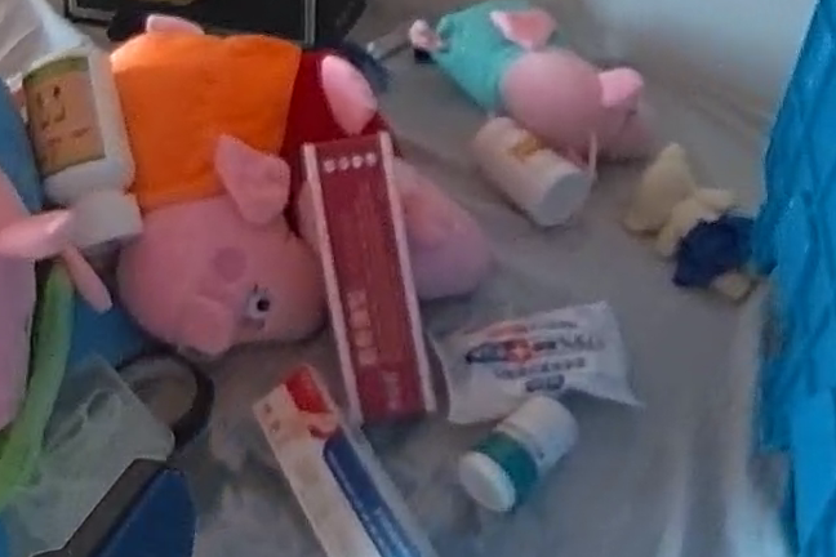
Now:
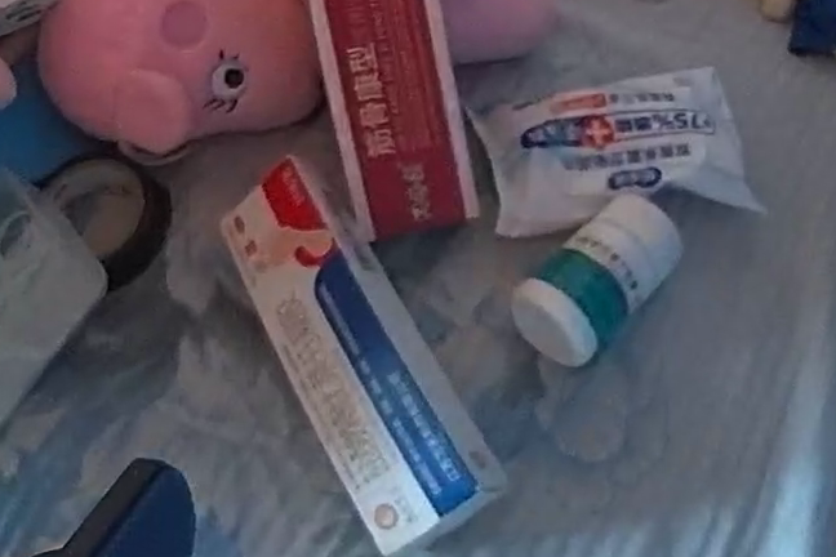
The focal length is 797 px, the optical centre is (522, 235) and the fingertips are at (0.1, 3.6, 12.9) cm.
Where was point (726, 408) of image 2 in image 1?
[612, 541]
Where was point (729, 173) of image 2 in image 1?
[615, 379]
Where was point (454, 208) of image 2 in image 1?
[418, 403]
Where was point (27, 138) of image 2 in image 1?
[110, 334]
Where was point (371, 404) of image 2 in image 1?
[362, 527]
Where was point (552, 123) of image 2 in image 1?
[488, 345]
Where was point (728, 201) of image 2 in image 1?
[614, 399]
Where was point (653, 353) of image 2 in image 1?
[558, 505]
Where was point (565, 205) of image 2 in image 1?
[495, 403]
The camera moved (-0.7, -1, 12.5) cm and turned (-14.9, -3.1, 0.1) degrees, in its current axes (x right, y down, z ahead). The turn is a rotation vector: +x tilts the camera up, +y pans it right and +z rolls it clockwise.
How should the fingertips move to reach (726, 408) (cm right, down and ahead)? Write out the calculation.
Match in image 1: (612, 541)
Lens distortion: too large to triangulate
Depth by eye: about 26.9 cm
Right of the camera: about 7.2 cm
Down from the camera: about 6.1 cm
Offset = (right, down, depth) - fingertips = (7.2, 6.1, 26.9) - (0.1, 3.6, 12.9) = (7.1, 2.5, 14.0) cm
Between the fingers? no
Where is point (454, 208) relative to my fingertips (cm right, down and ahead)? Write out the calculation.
Match in image 1: (418, 403)
Lens distortion: too large to triangulate
Depth by eye: about 27.2 cm
Right of the camera = (x - centre x) * depth / focal length = (454 - 522) * 27.2 / 797 = -2.3 cm
Down from the camera = (y - centre y) * depth / focal length = (208 - 235) * 27.2 / 797 = -0.9 cm
Offset = (right, down, depth) - fingertips = (-2.3, -0.9, 27.2) - (0.1, 3.6, 12.9) = (-2.4, -4.5, 14.3) cm
Between the fingers? no
